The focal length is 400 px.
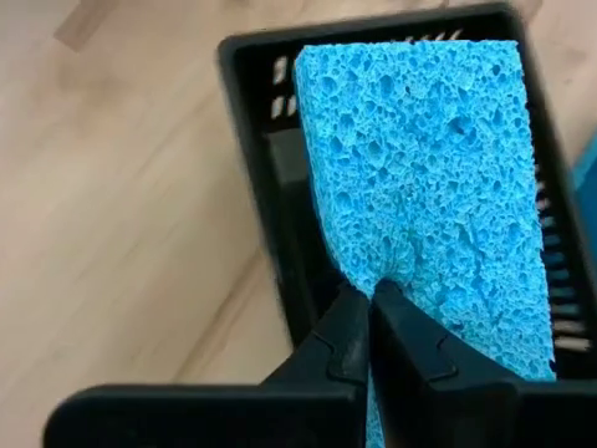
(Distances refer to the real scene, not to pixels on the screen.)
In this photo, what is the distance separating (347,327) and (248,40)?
0.295 feet

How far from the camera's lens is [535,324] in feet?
0.331

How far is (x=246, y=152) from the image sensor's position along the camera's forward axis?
4.69 inches

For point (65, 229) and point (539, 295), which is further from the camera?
point (65, 229)

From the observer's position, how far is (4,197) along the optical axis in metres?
0.157

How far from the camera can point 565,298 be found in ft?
0.470

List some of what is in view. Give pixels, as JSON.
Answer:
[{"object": "black slatted basket", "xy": [265, 149]}]

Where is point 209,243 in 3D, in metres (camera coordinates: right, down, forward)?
(-0.036, 0.008, 0.166)

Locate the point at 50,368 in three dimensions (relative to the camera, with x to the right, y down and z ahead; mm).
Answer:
(-91, 53, 153)

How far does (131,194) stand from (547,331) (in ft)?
0.497

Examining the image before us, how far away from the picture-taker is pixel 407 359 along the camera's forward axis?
6.6cm

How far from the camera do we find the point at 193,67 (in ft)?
0.567

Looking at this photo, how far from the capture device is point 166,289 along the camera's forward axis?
0.162m

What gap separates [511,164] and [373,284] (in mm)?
48

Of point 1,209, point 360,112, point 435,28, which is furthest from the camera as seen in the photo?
point 1,209

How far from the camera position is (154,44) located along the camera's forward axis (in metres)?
0.172

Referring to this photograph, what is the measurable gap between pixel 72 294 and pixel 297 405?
149 mm

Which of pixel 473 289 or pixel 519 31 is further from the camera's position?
pixel 519 31
